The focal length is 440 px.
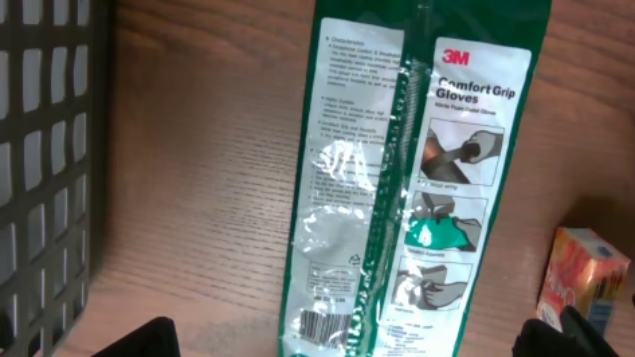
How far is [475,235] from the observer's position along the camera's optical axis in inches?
11.34

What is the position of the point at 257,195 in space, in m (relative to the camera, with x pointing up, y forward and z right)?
(-0.012, 0.307, -0.041)

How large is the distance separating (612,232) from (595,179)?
0.04 metres

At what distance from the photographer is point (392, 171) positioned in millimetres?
278

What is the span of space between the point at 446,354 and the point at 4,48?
31.8cm

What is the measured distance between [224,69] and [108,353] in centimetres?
23.0

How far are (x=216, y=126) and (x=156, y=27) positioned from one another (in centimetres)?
7.0

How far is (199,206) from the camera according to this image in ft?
1.03

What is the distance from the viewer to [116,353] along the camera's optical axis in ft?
0.26

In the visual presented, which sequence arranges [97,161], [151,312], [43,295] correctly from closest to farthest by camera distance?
1. [43,295]
2. [97,161]
3. [151,312]

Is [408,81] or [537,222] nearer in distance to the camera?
[408,81]

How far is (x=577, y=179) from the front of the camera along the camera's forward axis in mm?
283

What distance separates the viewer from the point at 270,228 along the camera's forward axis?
31.4 centimetres

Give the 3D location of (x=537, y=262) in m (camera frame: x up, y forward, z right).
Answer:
(-0.060, 0.303, 0.159)

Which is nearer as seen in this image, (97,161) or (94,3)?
(94,3)

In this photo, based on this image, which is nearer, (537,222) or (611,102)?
(611,102)

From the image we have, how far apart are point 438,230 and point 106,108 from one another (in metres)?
0.23

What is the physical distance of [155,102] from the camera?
11.54 inches

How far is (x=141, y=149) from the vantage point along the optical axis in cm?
30.4

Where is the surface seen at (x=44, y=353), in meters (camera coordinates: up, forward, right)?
(-0.098, 0.248, -0.151)

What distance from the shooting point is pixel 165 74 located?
287 millimetres

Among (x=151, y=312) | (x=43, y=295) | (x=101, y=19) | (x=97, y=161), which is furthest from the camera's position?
(x=151, y=312)

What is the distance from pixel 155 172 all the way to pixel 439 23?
210 mm
